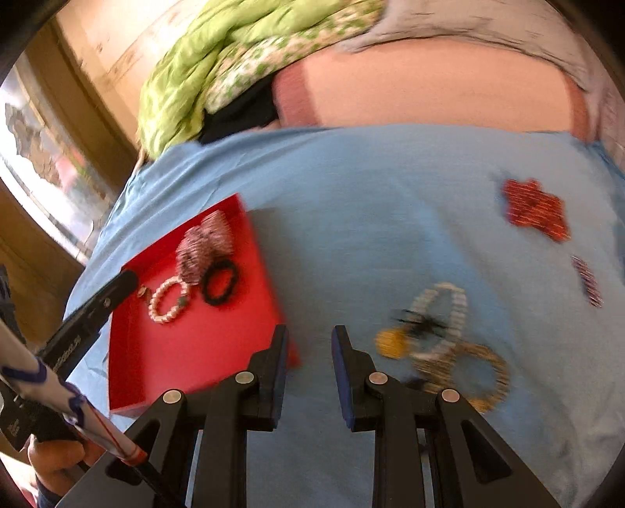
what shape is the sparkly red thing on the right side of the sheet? it looks like a bow, or maybe a star.
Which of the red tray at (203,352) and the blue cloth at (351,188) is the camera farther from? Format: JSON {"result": "blue cloth"}
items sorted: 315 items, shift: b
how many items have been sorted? 315 items
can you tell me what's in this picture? a black gripper is over a bed with a blue sheet, where hair ties, bracelets and other small accessories lie in and around a red tray.
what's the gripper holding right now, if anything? nothing, it's open and empty
